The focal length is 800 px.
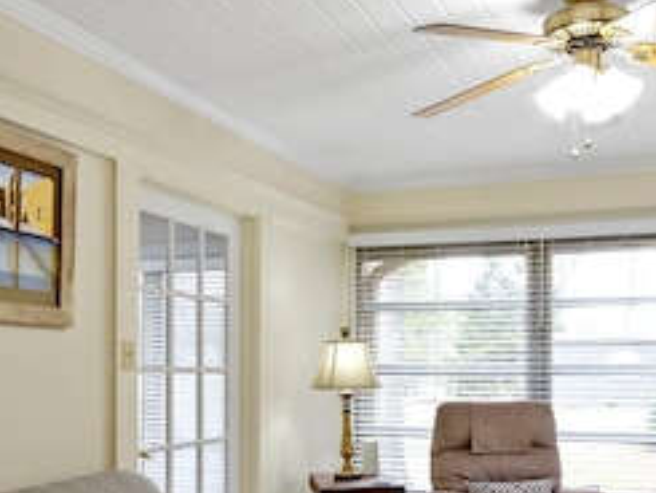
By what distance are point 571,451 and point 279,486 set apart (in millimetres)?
1771

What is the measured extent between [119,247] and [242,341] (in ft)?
3.54

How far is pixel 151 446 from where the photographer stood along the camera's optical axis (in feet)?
11.5

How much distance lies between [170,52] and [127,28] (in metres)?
0.23

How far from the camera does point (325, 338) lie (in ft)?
16.3

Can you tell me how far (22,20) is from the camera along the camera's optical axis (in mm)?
2930

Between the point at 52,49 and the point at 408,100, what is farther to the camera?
the point at 408,100

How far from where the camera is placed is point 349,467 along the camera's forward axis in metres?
4.35

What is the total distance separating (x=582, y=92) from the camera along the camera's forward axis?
2.53m

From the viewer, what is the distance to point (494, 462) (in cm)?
419

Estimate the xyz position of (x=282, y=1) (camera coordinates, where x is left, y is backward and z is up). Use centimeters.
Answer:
(13, -280, 78)

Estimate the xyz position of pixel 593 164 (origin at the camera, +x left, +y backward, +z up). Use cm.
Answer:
(-157, -464, 47)

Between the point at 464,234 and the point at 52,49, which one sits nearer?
the point at 52,49

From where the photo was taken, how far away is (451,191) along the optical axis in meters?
5.09

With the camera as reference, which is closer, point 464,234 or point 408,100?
point 408,100

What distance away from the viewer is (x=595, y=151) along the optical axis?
14.6 feet

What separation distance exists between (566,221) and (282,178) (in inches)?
66.5

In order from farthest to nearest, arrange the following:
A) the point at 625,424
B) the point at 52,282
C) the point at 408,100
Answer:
1. the point at 625,424
2. the point at 408,100
3. the point at 52,282

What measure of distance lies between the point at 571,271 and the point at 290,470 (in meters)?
2.05

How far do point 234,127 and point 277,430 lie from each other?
1.57 metres

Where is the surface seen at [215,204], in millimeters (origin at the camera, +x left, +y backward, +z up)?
(509, -4013, 177)

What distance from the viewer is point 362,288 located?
5.31 metres

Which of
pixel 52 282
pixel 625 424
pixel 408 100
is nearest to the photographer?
pixel 52 282
